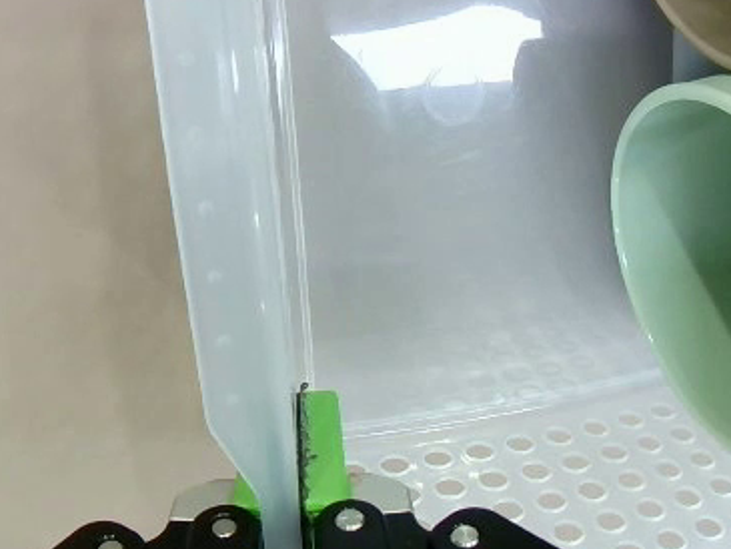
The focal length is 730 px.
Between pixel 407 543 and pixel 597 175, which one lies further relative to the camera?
pixel 597 175

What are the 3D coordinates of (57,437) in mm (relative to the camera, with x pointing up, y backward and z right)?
(-50, -197, -90)

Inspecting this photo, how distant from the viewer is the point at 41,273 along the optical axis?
0.585 ft

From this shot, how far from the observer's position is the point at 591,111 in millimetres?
203

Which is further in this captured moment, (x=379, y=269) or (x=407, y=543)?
(x=379, y=269)

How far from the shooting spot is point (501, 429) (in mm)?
227

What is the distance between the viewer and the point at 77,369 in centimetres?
19.1

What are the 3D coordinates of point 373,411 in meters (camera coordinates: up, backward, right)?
(-0.042, -0.223, 0.003)

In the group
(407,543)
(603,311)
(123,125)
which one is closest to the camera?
(407,543)

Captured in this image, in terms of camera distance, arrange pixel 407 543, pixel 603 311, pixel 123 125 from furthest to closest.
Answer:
pixel 603 311
pixel 123 125
pixel 407 543

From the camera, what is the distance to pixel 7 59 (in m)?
0.15

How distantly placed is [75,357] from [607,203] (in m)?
0.16

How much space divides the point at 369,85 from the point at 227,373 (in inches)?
4.23

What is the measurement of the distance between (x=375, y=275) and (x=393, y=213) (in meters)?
0.02

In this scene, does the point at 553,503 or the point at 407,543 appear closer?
the point at 407,543

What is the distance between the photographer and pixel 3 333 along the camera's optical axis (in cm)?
18.2

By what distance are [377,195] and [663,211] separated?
0.257 feet

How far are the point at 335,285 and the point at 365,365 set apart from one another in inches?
1.13

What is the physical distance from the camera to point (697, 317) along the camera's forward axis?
0.610ft

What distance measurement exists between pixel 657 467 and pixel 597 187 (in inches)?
3.39

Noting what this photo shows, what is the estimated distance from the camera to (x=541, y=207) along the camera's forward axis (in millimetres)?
210

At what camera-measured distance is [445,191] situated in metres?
0.20

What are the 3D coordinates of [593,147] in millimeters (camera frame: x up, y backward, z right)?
(37, -208, 69)
